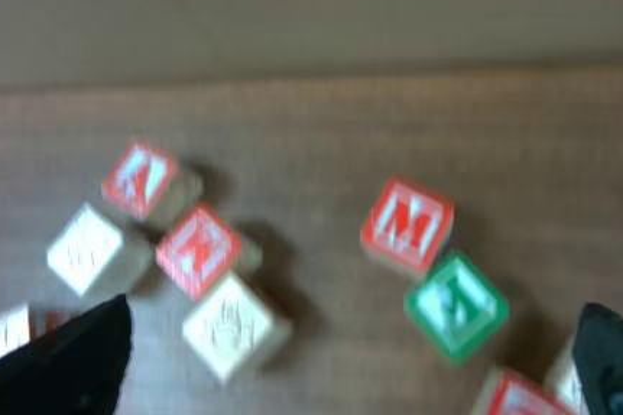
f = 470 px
<question>For the red-lettered block at (409, 221), is its width over 1 centimeter? (yes/no)</question>
<answer>yes</answer>
<question>Please tell me the depth of the small pale wooden cube at (236, 330) as seen from the camera. Give it in cm.</question>
<answer>18.9 centimeters</answer>
<question>Based on this photo, what's the distance between the red-lettered block at (409, 221) and the small pale wooden cube at (236, 330) in cm?</question>
<answer>8.3 centimeters</answer>
<question>Say the depth of the red-lettered block at (409, 221). Give it in cm.</question>
<answer>19.4 centimeters</answer>
